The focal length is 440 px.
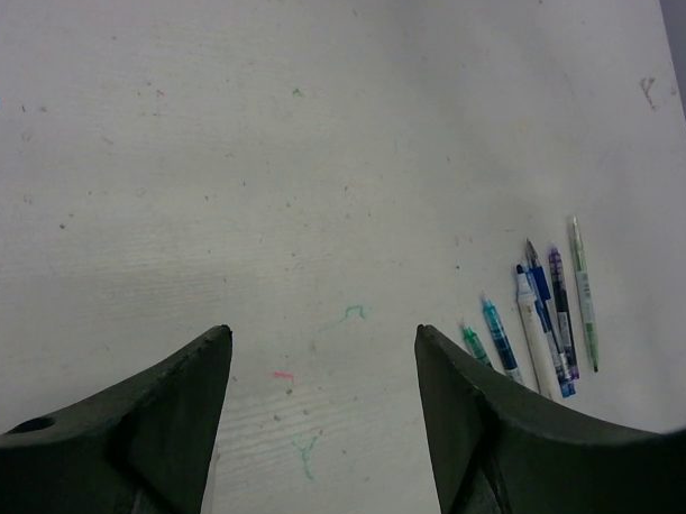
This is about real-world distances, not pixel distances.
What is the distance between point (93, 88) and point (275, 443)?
212mm

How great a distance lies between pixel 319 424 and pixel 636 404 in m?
0.347

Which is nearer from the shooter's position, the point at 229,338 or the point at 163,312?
the point at 229,338

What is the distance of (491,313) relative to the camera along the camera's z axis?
0.334m

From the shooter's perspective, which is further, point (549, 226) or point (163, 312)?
point (549, 226)

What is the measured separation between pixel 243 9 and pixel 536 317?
0.307 meters

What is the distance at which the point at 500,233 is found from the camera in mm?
360

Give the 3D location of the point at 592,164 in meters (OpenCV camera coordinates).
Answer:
(0.260, -0.097, 0.448)

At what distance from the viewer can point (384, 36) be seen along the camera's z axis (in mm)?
333

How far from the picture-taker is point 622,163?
0.480m

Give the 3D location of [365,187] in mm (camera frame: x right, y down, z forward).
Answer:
(15, -47, 301)

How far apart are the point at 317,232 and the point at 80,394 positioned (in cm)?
15.1

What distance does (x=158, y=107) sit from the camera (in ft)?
0.794

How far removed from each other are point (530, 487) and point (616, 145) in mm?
528

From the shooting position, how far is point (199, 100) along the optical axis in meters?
0.254

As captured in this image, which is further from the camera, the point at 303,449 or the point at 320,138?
the point at 320,138

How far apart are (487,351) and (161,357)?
0.762 ft

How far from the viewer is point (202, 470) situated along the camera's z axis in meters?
0.114

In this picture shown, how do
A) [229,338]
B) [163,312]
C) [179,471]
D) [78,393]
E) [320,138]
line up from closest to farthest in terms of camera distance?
[179,471] < [229,338] < [78,393] < [163,312] < [320,138]

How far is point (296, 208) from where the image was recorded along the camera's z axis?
0.896ft

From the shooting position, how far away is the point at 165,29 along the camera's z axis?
0.251 metres

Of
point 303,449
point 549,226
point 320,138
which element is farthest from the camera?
point 549,226

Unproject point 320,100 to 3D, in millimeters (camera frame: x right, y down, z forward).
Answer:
(-15, -105, 294)
